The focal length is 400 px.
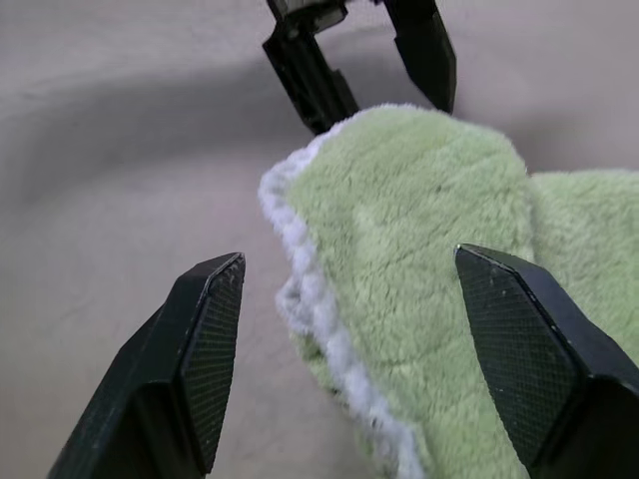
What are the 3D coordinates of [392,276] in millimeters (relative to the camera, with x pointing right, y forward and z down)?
(21, 105, 10)

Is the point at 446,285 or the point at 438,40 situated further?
the point at 438,40

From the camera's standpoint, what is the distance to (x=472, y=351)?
0.10 meters

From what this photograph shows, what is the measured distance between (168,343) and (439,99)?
0.660 feet

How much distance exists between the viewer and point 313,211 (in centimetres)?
11.0

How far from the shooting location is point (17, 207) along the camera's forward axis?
193mm

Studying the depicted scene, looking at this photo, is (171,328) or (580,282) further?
(580,282)

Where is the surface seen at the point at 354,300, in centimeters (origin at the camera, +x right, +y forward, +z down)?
(1.1, 10.4, 1.6)

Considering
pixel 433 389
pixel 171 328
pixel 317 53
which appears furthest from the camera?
pixel 317 53

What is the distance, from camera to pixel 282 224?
0.360 feet

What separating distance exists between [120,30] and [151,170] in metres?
0.13

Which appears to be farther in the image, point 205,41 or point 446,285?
point 205,41

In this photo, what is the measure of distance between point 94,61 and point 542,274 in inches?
11.03

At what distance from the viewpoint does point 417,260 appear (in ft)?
0.35

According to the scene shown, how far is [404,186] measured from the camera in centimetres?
11.4

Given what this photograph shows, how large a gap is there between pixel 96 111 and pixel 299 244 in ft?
0.61

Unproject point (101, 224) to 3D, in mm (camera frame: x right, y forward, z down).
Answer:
(-102, 188, -7)

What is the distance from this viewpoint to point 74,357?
0.513ft

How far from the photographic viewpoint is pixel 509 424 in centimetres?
7.4

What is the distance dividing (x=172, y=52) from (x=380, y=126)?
0.635 feet

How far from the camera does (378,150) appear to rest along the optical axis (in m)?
0.12

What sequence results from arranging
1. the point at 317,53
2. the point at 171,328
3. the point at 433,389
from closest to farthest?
the point at 171,328, the point at 433,389, the point at 317,53
